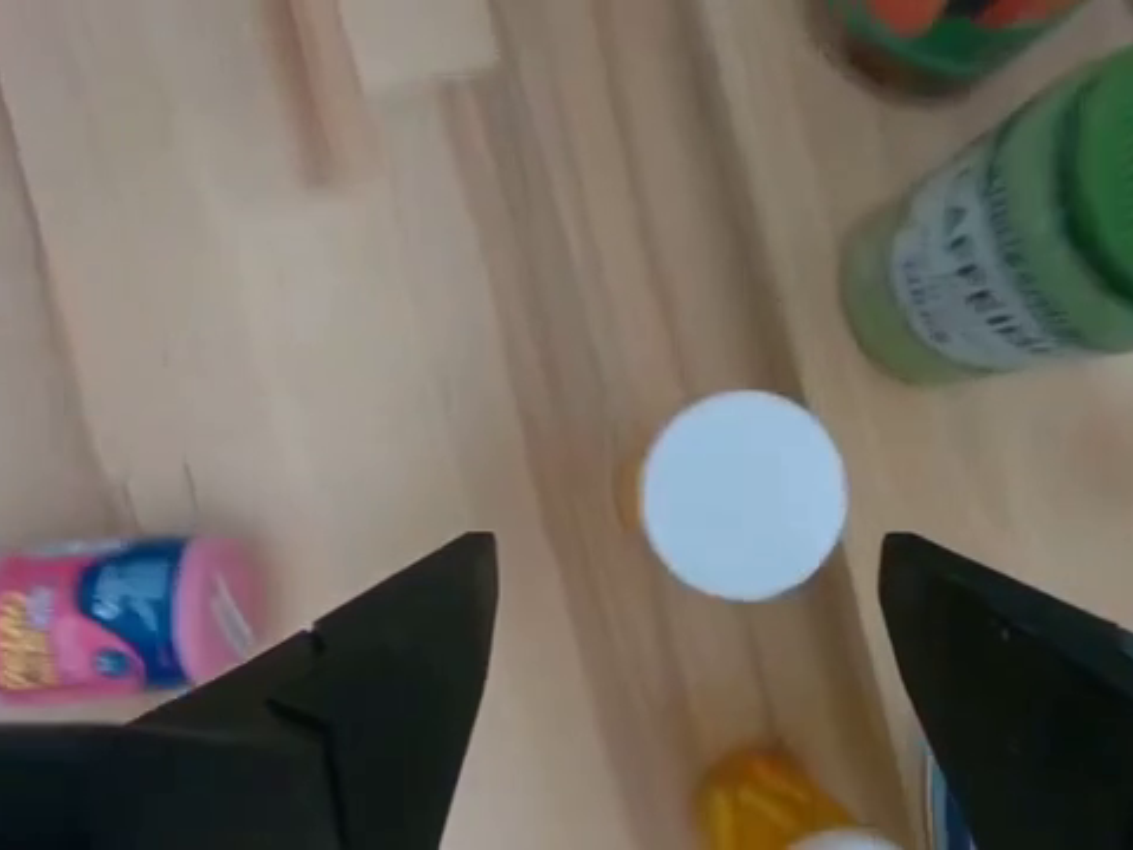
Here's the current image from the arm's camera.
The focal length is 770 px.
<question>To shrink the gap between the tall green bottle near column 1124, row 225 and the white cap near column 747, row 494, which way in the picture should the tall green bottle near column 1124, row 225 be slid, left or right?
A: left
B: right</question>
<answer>A</answer>
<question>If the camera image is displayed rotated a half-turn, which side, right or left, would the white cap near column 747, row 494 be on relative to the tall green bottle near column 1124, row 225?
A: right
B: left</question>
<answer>A</answer>
